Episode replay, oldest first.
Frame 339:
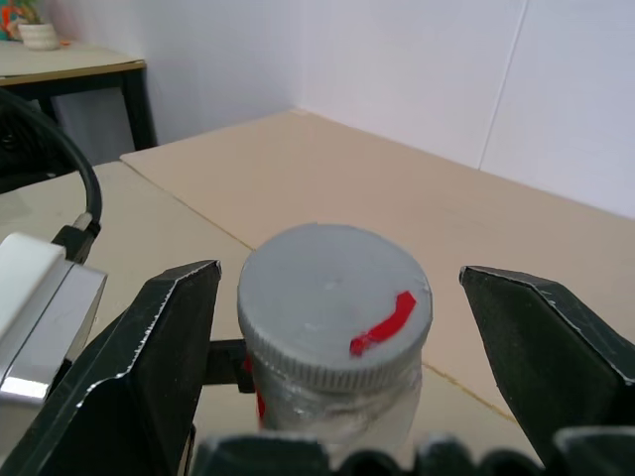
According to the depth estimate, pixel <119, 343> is 6.1 cm from the camera.
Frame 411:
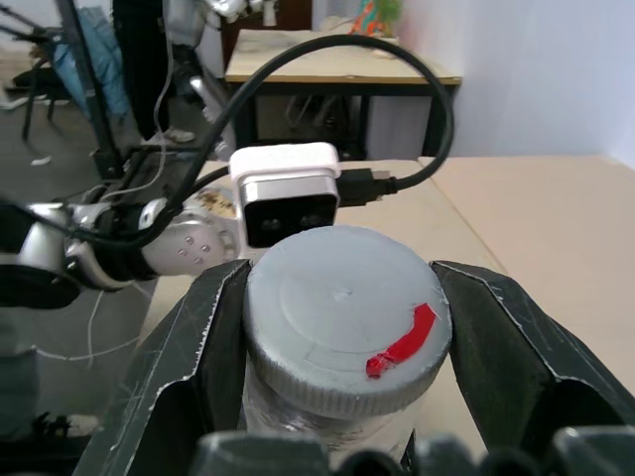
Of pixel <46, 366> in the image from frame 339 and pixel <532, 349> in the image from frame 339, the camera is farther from pixel <46, 366> in the image from frame 339.
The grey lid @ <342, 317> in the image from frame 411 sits 8.2 cm from the camera.
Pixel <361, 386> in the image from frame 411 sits 7.2 cm from the camera.
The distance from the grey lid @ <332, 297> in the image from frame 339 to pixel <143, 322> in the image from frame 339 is 3.6 cm.
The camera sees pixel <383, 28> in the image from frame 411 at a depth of 149.0 cm.
